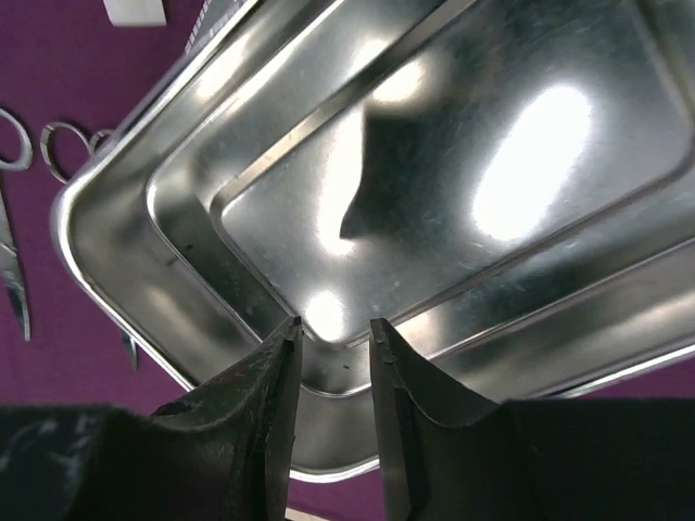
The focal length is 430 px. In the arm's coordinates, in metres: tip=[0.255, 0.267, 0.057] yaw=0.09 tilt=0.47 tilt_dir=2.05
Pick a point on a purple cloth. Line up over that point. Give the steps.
Purple cloth: at (80, 70)
Where the gripper would land: (357, 268)
Error right in the image ≈ -0.114 m
Error up in the image ≈ 0.080 m
Image right, in the arm's axes = (cos(yaw), sin(yaw)) = (cos(0.09), sin(0.09)) = (0.996, 0.090)
Image up, in the arm's axes = (-sin(yaw), cos(yaw)) = (-0.090, 0.996)
Move = error right × image right + error up × image up = -0.114 × (0.996, 0.090) + 0.080 × (-0.090, 0.996) = (-0.121, 0.069) m
Target = tip + move = (0.255, 0.267) + (-0.121, 0.069) = (0.134, 0.336) m
Distance to move = √((-0.121)² + 0.069²) = 0.139 m
Already lined up (within 0.02 m)? 0.139 ≥ 0.02, so no
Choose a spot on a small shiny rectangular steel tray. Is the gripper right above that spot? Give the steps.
Small shiny rectangular steel tray: at (462, 170)
Where the gripper would land: (357, 268)
Error right in the image ≈ 0.039 m
Error up in the image ≈ 0.046 m
Image right, in the arm's axes = (cos(yaw), sin(yaw)) = (cos(0.09), sin(0.09)) = (0.996, 0.090)
Image up, in the arm's axes = (-sin(yaw), cos(yaw)) = (-0.090, 0.996)
Move = error right × image right + error up × image up = 0.039 × (0.996, 0.090) + 0.046 × (-0.090, 0.996) = (0.035, 0.049) m
Target = tip + move = (0.255, 0.267) + (0.035, 0.049) = (0.290, 0.316) m
Distance to move = √(0.035² + 0.049²) = 0.060 m
Lined up (within 0.02 m)? 0.060 ≥ 0.02, so no
